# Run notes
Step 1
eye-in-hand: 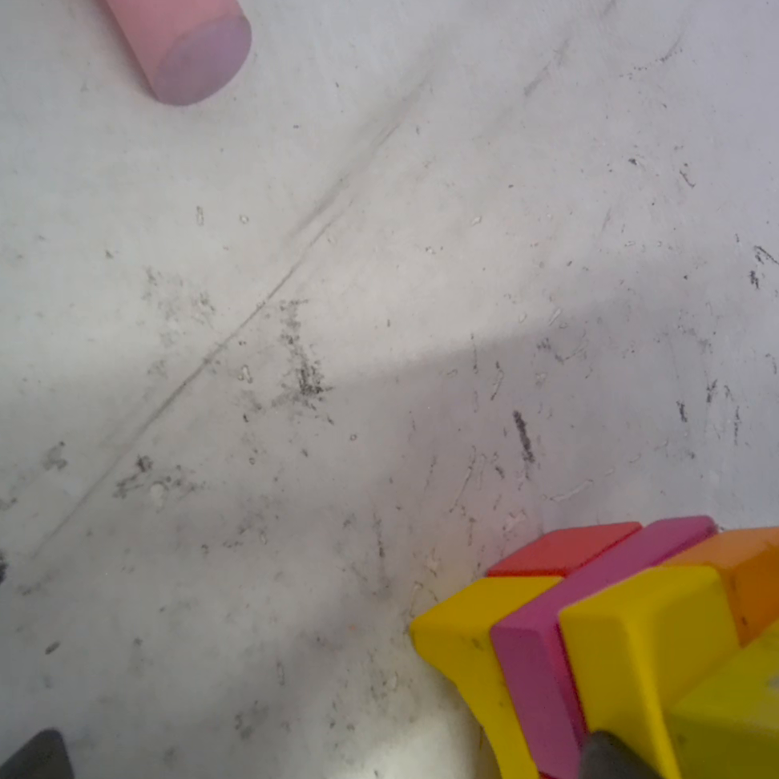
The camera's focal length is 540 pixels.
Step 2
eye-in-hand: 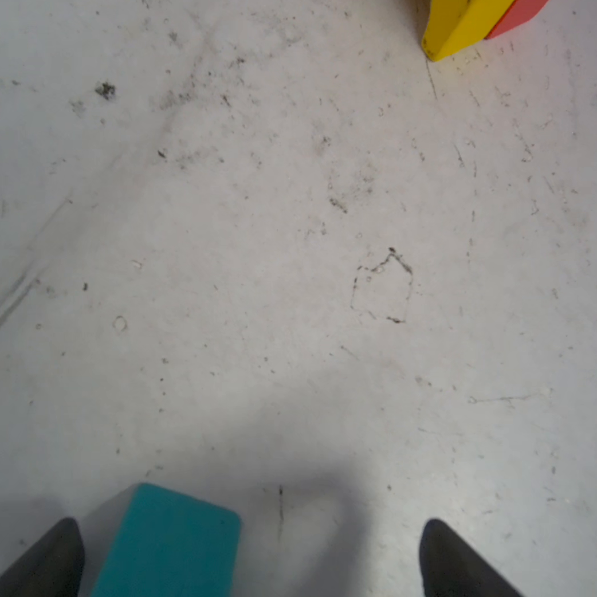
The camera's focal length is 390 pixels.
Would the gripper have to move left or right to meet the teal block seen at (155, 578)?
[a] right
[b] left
b
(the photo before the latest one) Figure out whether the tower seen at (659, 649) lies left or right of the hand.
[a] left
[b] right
b
